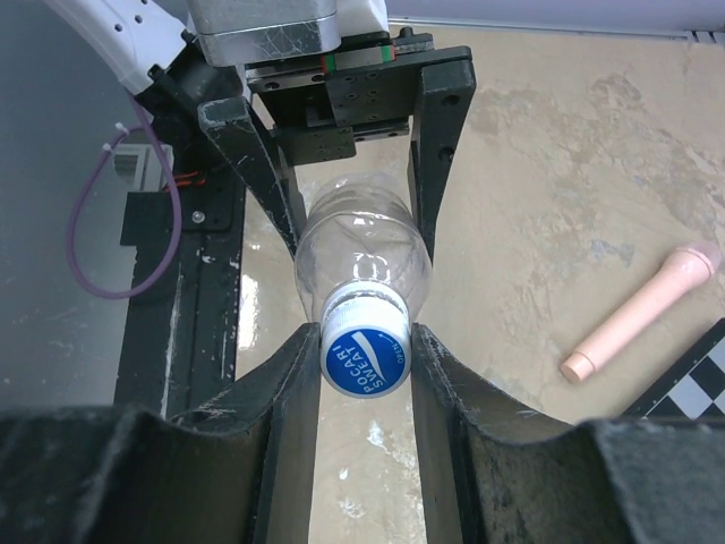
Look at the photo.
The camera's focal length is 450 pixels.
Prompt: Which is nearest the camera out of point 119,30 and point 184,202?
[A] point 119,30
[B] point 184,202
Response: A

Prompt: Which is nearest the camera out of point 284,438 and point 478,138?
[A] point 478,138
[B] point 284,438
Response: B

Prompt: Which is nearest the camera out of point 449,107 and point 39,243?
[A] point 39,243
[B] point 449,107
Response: B

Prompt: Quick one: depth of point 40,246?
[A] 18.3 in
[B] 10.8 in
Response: A

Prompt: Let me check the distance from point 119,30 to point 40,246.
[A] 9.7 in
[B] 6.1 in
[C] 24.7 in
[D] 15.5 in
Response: A

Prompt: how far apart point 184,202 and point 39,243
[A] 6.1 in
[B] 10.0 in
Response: A

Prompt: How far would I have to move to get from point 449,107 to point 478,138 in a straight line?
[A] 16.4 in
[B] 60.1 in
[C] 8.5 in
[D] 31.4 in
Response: A

